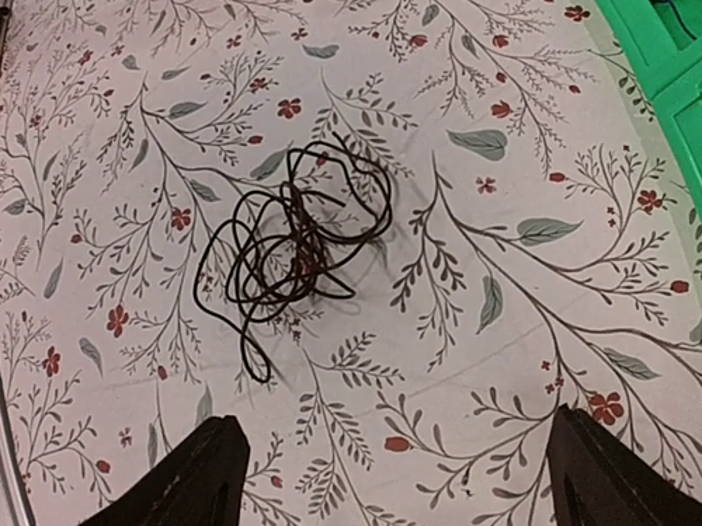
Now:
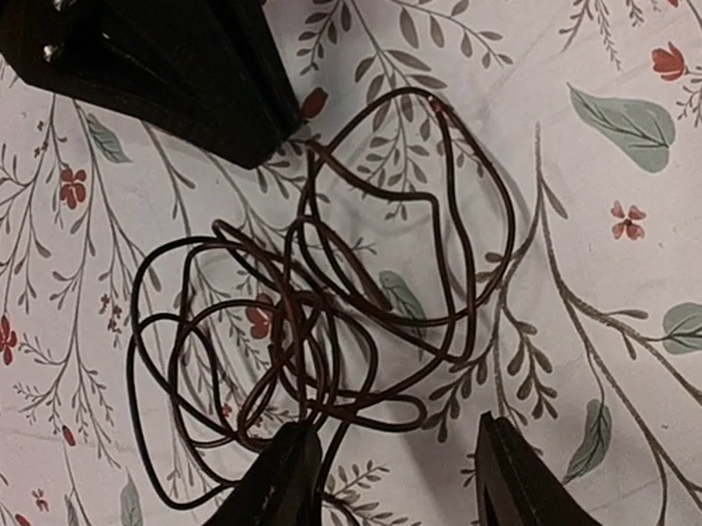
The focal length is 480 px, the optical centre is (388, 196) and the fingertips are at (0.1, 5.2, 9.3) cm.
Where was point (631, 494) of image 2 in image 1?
[528, 334]
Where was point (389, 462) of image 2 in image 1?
[375, 330]
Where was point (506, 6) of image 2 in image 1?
[413, 101]
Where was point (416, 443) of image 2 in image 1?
[388, 316]
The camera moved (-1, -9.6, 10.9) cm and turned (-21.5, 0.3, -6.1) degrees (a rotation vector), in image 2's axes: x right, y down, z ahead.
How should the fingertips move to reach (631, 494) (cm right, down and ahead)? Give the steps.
In image 1: (528, 334)
Lens distortion: too large to triangulate
Depth: about 10.6 cm
Right of the camera: about 6.9 cm
Down from the camera: about 8.5 cm
From the fingertips = (right, down, depth) - fingertips = (6.9, 8.5, 10.6) - (0.1, 5.2, 9.3) = (6.8, 3.3, 1.3) cm
Between the fingers? no
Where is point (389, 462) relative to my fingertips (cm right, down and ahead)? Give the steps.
In image 1: (375, 330)
Lens distortion: too large to triangulate
Depth: about 11.8 cm
Right of the camera: about 0.0 cm
Down from the camera: about 7.3 cm
From the fingertips = (right, down, depth) - fingertips = (0.0, 7.3, 11.8) - (0.1, 5.2, 9.3) = (-0.1, 2.1, 2.5) cm
Between the fingers? no
